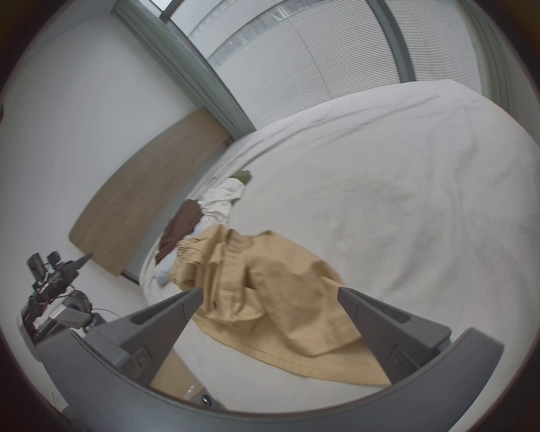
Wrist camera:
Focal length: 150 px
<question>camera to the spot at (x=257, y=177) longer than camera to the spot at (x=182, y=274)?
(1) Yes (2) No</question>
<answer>1</answer>
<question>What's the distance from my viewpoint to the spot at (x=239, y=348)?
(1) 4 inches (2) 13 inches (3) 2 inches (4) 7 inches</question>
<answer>4</answer>
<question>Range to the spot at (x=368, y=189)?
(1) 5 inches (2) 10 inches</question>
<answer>2</answer>
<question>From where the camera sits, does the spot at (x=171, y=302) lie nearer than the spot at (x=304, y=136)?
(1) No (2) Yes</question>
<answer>2</answer>
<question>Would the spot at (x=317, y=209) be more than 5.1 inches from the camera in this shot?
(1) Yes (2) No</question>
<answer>1</answer>
